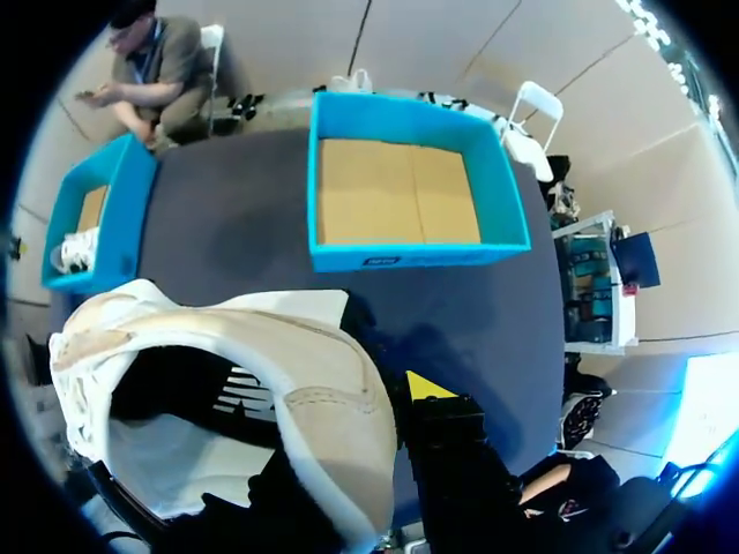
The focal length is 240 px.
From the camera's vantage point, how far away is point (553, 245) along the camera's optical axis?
0.61 meters

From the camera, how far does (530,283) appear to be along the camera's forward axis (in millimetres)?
555

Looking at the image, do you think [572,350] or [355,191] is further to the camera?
[572,350]

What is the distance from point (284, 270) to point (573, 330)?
1.60 meters

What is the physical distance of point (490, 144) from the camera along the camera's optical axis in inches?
17.08

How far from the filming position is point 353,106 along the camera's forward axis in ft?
1.18

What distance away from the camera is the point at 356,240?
0.44 meters

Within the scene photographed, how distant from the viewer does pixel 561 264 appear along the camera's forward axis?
1300mm

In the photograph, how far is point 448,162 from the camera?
1.726 feet

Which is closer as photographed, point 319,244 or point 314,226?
point 314,226

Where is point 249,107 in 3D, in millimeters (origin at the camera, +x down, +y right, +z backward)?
(-1157, -893, -1099)

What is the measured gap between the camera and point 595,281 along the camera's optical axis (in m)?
1.07

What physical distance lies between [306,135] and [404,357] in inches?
19.95

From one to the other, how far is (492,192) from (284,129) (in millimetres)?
479

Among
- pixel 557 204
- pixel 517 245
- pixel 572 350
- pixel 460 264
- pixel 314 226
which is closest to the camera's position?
pixel 314 226

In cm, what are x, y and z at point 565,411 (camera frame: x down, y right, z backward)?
(75.2, 105.6, -99.3)

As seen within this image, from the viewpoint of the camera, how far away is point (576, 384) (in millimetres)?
1082

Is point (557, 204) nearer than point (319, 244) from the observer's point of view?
No

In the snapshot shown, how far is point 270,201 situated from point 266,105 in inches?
57.79

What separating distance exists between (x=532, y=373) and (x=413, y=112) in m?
0.68

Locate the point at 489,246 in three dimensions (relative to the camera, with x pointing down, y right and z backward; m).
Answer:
(-0.059, 0.162, -0.355)

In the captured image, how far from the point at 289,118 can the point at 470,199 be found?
4.601 feet

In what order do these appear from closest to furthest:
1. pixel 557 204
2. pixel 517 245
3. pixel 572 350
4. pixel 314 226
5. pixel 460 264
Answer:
pixel 314 226 → pixel 517 245 → pixel 460 264 → pixel 572 350 → pixel 557 204
